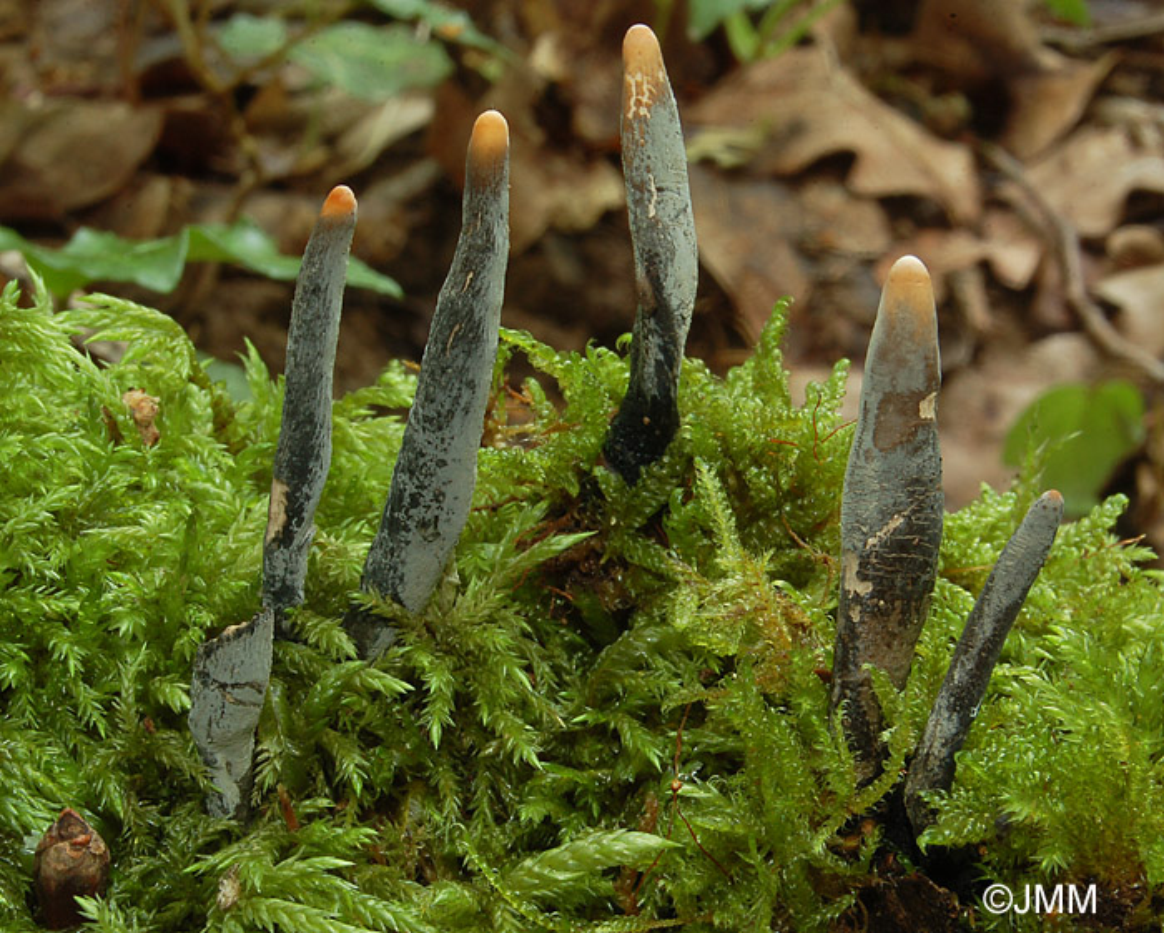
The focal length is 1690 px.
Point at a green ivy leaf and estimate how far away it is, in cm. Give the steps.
Location: (373, 60)
Edge pixels: (290, 52), (451, 67)
Size in pixels = √((451 - 290)² + (67 - 52)²) = 162 px
Actual size ≈ 2.7 cm
Depth = focal length × actual size / size in pixels = 1690 × 2.7 / 162 = 28.2 cm
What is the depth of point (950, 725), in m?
0.105
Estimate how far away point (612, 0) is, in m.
0.298
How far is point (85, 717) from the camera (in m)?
0.114
